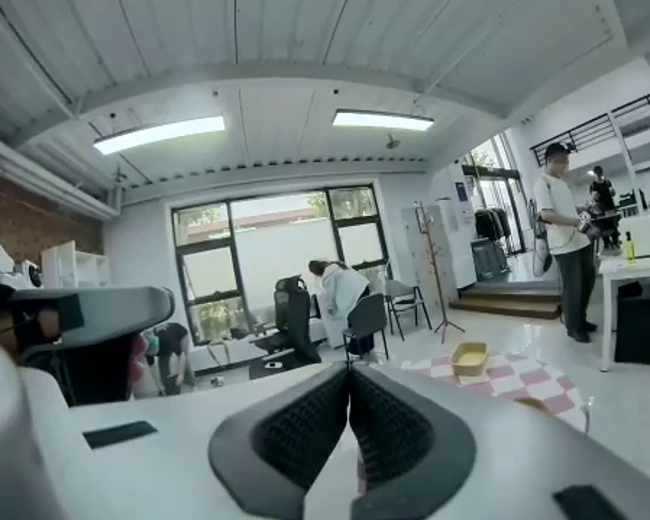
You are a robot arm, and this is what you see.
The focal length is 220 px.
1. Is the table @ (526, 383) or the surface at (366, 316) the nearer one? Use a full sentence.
In the depth comparison of the table @ (526, 383) and the surface at (366, 316), the closer one is the table @ (526, 383).
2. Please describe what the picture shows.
A wide-angle view past dark gripper jaws shows a bright white room with large windows, chairs, a coat stand and several people.
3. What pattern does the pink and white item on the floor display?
A checked pattern
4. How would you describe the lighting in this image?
The room is brightly lit by daylight from the windows and by ceiling lights.
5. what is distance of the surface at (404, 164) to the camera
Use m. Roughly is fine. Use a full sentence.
The distance between the lens and the surface at (404, 164) is 3.8 m.
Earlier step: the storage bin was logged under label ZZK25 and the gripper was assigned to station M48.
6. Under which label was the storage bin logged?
ZZK25
